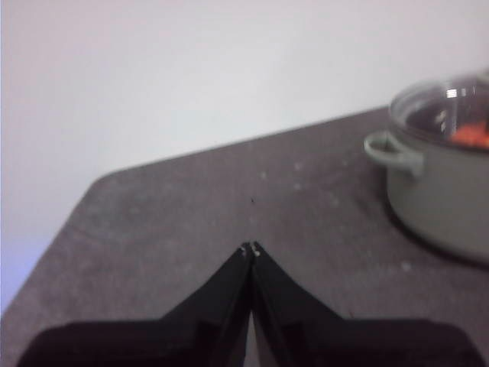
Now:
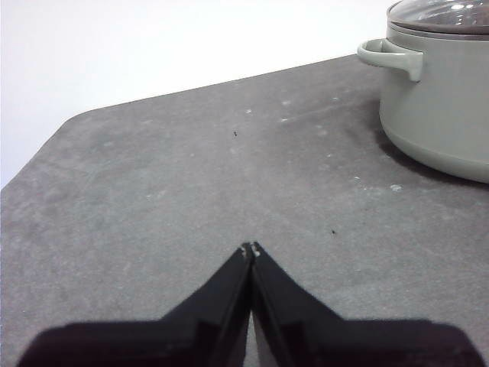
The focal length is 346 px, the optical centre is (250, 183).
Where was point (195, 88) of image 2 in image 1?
[211, 148]
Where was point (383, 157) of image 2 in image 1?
[393, 232]
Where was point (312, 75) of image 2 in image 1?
[321, 136]
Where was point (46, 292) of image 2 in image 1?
out of view
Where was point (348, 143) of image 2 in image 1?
[359, 214]
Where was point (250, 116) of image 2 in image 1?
[265, 181]
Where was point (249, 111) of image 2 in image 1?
[264, 175]
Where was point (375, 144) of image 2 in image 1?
[384, 217]
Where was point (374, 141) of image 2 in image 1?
[384, 214]
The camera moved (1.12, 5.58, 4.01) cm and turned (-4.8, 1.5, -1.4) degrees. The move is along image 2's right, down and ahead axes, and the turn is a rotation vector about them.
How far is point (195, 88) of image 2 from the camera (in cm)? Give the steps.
Same point in image 1: (211, 148)
Lens distortion: small
Without the rotation = (211, 148) rotated by (4.8, -1.5, 1.4) degrees = (202, 117)
Parallax in y = 117 − 88 = 29 px
Pixels from centre = 117 − 183 = -66 px
Depth = (focal length × move down − pixels from centre × move ahead) / parallax = (346 × 5.58 − (-66) × 4.01) / 29 = (1930.68 − (-264.66)) / 29 = 2195.34 / 29 = 75.7 cm
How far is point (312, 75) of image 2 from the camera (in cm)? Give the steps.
Same point in image 1: (321, 136)
Lens distortion: small
Without the rotation = (321, 136) rotated by (4.8, -1.5, 1.4) degrees = (314, 108)
Parallax in y = 108 − 75 = 33 px
Pixels from centre = 108 − 183 = -75 px
Depth = (focal length × move down − pixels from centre × move ahead) / parallax = (346 × 5.58 − (-75) × 4.01) / 33 = (1930.68 − (-300.75)) / 33 = 2231.43 / 33 = 67.6 cm
